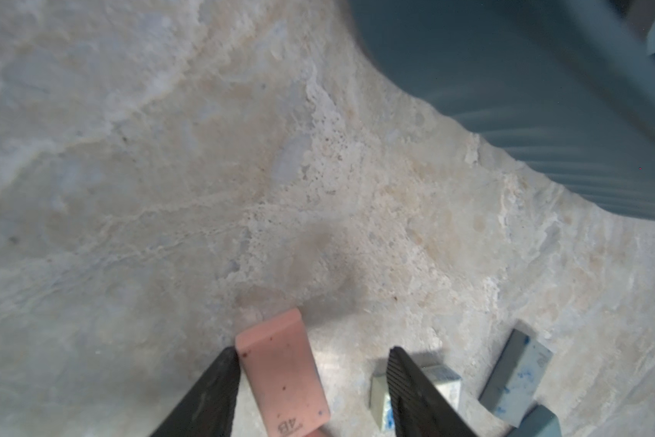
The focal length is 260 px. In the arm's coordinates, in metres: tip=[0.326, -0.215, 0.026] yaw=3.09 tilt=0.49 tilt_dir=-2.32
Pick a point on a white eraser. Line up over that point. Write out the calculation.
White eraser: pixel (444, 378)
Where the gripper would land: (314, 353)
Gap right in the image ≈ 0.063 m
Gap up in the image ≈ -0.026 m
Image right, in the arm's axes = (cos(yaw), sin(yaw)) = (cos(3.09), sin(3.09)) = (-0.999, 0.052)
Image up, in the arm's axes = (-sin(yaw), cos(yaw)) = (-0.052, -0.999)
Move = gap right * image right + gap up * image up = 0.063 * (-0.999, 0.052) + (-0.026) * (-0.052, -0.999) = (-0.062, 0.029) m
New position = tip + move = (0.326, -0.215) + (-0.062, 0.029) = (0.264, -0.186) m
Length of the move = sqrt((-0.062)^2 + 0.029^2) = 0.068 m
Lined up before the move (within 0.02 m)? 0.068 >= 0.02, so no
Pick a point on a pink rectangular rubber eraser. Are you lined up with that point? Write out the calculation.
Pink rectangular rubber eraser: pixel (273, 346)
Where the gripper would land: (314, 353)
Gap right in the image ≈ -0.015 m
Gap up in the image ≈ 0.005 m
Image right, in the arm's axes = (cos(yaw), sin(yaw)) = (cos(3.09), sin(3.09)) = (-0.999, 0.052)
Image up, in the arm's axes = (-sin(yaw), cos(yaw)) = (-0.052, -0.999)
Move = gap right * image right + gap up * image up = -0.015 * (-0.999, 0.052) + 0.005 * (-0.052, -0.999) = (0.015, -0.006) m
New position = tip + move = (0.326, -0.215) + (0.015, -0.006) = (0.341, -0.221) m
Length of the move = sqrt(0.015^2 + (-0.006)^2) = 0.016 m
Lined up (within 0.02 m)? 0.016 < 0.02, so yes
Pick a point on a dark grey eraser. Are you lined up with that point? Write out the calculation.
Dark grey eraser: pixel (518, 372)
Where the gripper would land: (314, 353)
Gap right in the image ≈ 0.115 m
Gap up in the image ≈ -0.035 m
Image right, in the arm's axes = (cos(yaw), sin(yaw)) = (cos(3.09), sin(3.09)) = (-0.999, 0.052)
Image up, in the arm's axes = (-sin(yaw), cos(yaw)) = (-0.052, -0.999)
Move = gap right * image right + gap up * image up = 0.115 * (-0.999, 0.052) + (-0.035) * (-0.052, -0.999) = (-0.113, 0.041) m
New position = tip + move = (0.326, -0.215) + (-0.113, 0.041) = (0.213, -0.174) m
Length of the move = sqrt((-0.113)^2 + 0.041^2) = 0.120 m
Lined up (within 0.02 m)? 0.120 >= 0.02, so no
